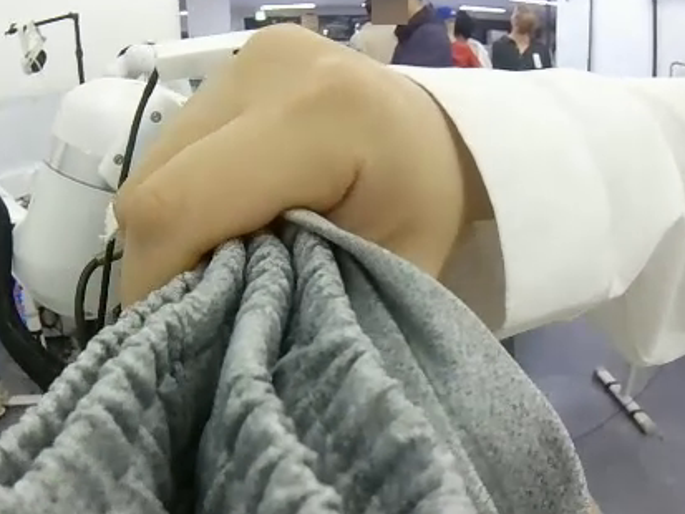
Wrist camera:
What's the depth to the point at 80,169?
The depth is 358 millimetres.
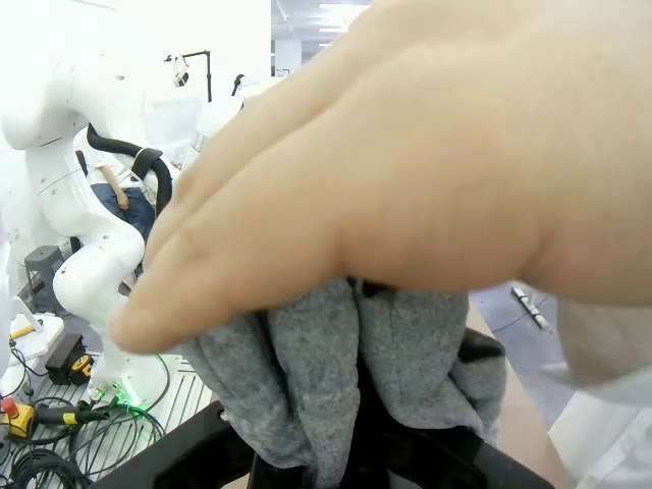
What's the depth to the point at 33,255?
The depth is 2272 millimetres.
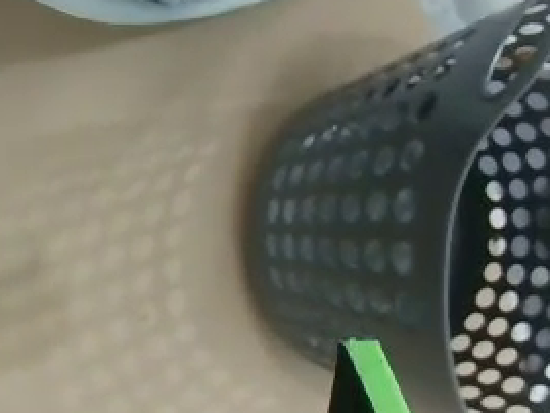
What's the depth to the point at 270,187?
The depth is 440 millimetres.
